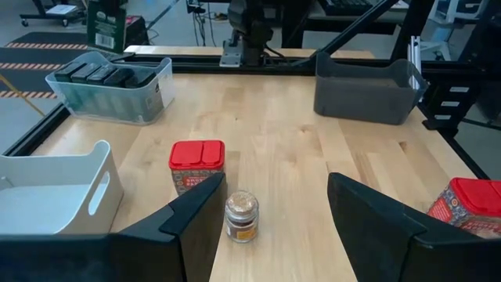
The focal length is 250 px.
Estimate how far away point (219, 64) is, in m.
0.64
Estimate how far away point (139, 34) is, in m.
2.38
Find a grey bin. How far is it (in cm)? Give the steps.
Location: (362, 93)
Edge pixels: (316, 84), (422, 94)
Size in pixels = √((422 − 316)² + (94 − 84)²) = 106 px
Real size ≈ 18.8 cm
Distance from the camera = focal length × real size / size in pixels = 250 × 18.8 / 106 = 44.3 cm
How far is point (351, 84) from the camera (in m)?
0.46
